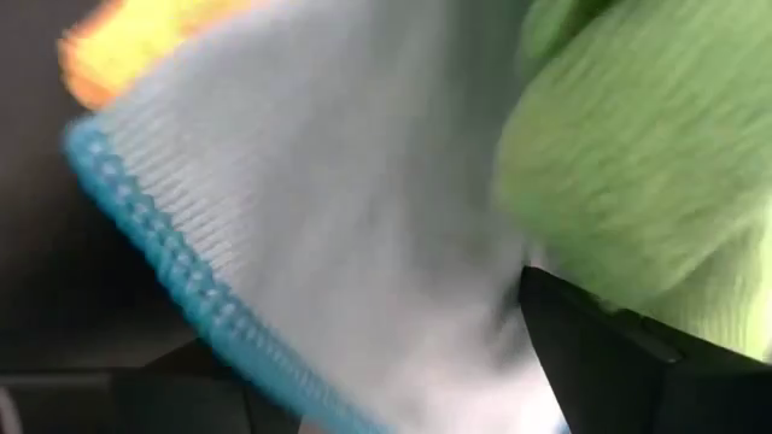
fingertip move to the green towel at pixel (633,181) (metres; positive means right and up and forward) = [+0.038, +0.036, -0.021]
